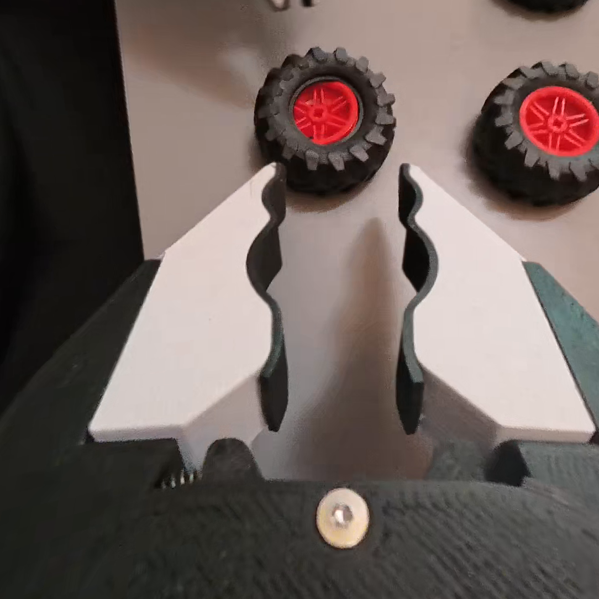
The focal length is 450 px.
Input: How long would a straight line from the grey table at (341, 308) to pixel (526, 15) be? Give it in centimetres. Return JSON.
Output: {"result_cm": 16.9}
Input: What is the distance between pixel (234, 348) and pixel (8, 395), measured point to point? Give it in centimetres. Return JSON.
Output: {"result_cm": 19.0}
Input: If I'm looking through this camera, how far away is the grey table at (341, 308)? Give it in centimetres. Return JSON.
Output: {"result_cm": 17.0}
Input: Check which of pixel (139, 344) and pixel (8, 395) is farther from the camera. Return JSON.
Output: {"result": "pixel (8, 395)"}
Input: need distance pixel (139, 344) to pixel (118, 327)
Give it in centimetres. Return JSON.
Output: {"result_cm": 0.6}
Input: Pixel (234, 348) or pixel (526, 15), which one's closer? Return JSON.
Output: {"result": "pixel (234, 348)"}
